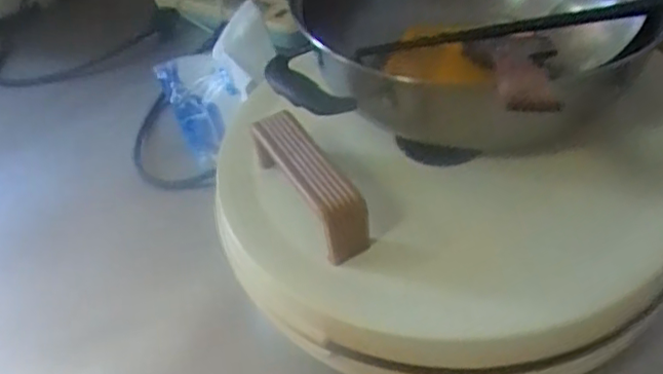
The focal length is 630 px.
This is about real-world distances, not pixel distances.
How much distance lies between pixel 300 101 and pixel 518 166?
0.542 feet

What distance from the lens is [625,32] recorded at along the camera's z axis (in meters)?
0.462

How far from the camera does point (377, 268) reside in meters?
0.401

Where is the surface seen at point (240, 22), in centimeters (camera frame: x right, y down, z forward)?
(-9.7, -17.6, 67.5)

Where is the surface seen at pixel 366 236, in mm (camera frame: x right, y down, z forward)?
(22, 32, 403)

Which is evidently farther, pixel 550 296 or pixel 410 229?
pixel 410 229

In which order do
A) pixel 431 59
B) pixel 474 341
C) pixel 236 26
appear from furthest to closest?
pixel 236 26 → pixel 431 59 → pixel 474 341

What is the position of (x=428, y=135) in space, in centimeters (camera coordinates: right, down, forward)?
(6.6, -3.5, 43.4)

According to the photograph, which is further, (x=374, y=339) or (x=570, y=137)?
(x=570, y=137)

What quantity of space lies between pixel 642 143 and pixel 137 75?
529 mm

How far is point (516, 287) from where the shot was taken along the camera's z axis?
0.387 metres

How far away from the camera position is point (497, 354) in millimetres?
368

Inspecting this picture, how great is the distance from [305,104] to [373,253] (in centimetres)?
10.4

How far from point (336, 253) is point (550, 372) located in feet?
0.487

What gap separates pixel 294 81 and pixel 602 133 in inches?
8.59

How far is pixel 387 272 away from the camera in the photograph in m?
0.398

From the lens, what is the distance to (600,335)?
0.376 m

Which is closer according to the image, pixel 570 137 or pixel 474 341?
pixel 474 341

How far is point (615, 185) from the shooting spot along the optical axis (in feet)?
1.400

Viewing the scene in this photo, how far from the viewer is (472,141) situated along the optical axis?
44.2 cm

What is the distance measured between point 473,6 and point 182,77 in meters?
0.328

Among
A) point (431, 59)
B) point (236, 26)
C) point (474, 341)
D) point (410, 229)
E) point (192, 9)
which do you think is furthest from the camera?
point (192, 9)

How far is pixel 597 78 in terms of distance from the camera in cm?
43.4
